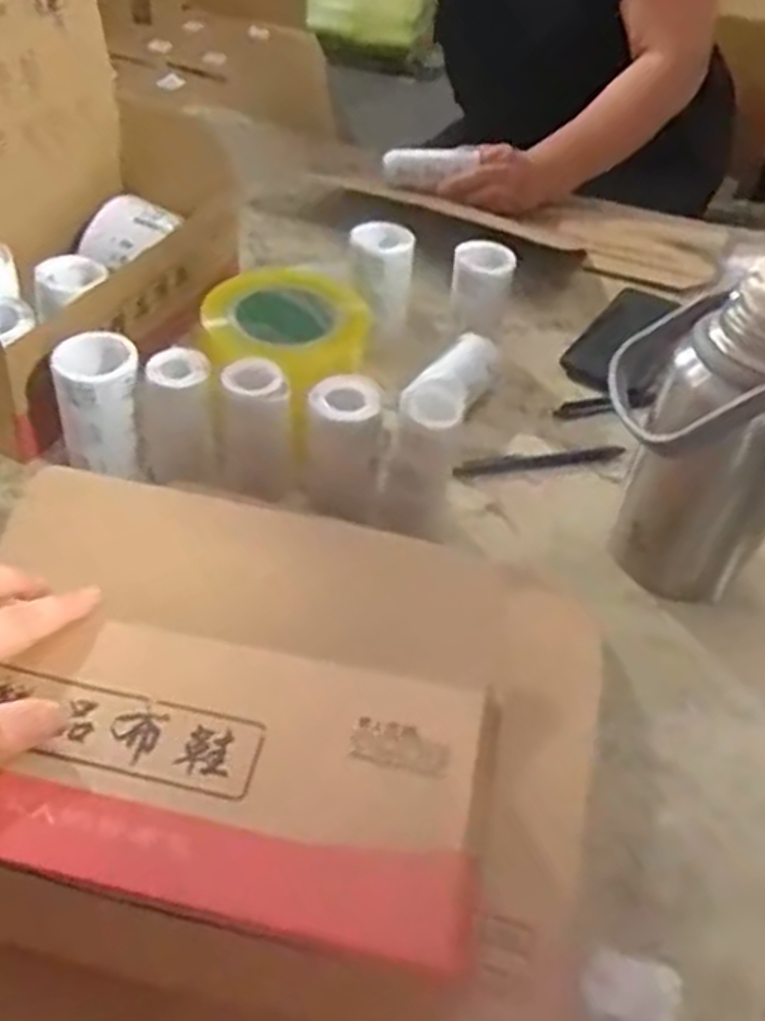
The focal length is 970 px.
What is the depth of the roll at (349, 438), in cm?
67.8
